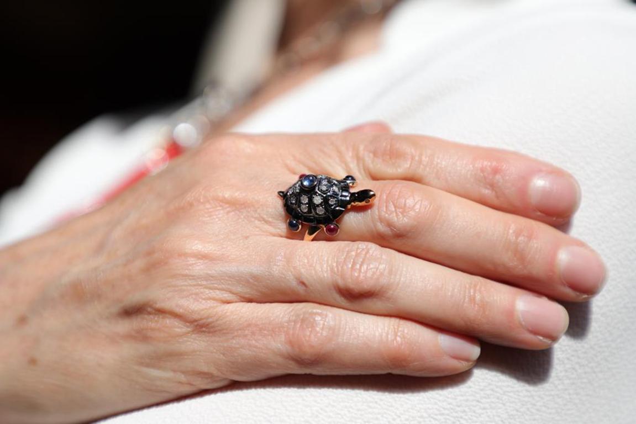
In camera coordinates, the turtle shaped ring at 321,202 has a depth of 216mm.
